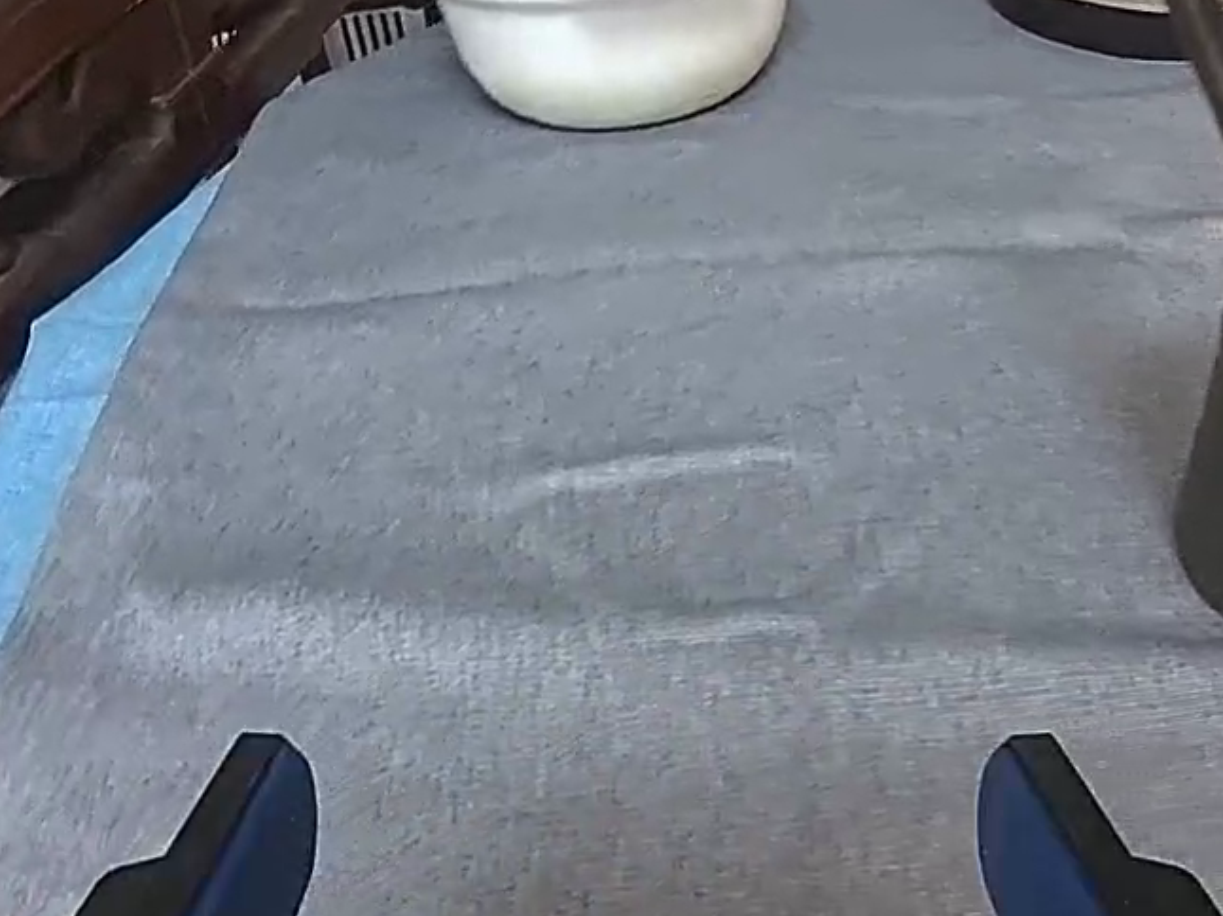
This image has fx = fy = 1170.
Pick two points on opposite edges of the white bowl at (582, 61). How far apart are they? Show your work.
True span ≈ 15.3 cm
Opposite edges: (452, 35), (786, 7)
Span in the image = √((786 − 452)² + (35 − 7)²) = 335 px
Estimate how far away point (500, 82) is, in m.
0.513
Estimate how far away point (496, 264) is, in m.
0.443
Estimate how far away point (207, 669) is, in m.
0.313
